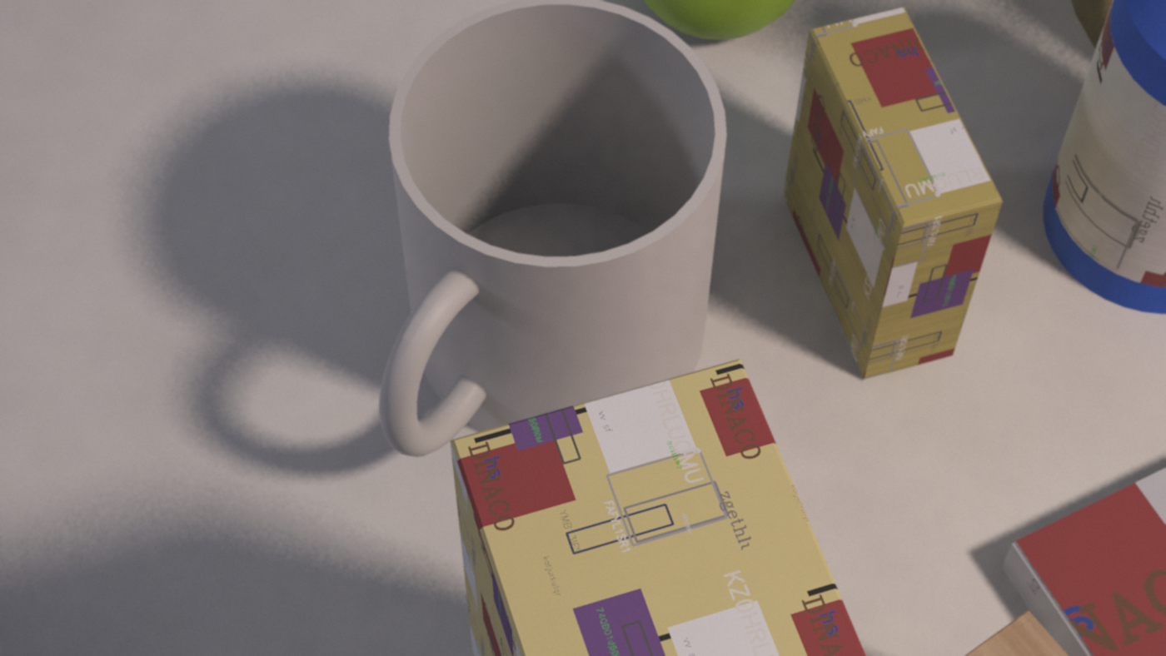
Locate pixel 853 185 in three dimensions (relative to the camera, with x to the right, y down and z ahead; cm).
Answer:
(7.7, -4.1, 57.0)

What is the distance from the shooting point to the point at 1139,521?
56.6 centimetres

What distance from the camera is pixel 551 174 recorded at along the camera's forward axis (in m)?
0.62

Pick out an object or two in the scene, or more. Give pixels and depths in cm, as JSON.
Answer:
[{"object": "mug", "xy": [549, 179], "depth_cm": 62.5}]

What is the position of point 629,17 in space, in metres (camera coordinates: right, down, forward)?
(0.013, -0.086, 0.552)

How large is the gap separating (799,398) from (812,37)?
0.11m

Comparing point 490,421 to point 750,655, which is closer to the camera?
point 750,655

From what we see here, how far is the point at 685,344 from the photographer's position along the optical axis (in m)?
0.58

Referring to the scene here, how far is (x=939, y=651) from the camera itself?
0.56 meters

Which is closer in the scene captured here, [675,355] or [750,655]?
[750,655]

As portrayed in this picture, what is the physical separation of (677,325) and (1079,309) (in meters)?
0.14

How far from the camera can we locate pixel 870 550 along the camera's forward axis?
57.9 centimetres

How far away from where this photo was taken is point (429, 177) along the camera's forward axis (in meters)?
0.58

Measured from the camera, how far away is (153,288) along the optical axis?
624mm

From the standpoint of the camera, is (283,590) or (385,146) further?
(385,146)

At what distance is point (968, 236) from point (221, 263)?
23.2cm

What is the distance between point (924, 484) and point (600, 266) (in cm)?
13.8

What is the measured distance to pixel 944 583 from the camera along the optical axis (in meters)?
0.57
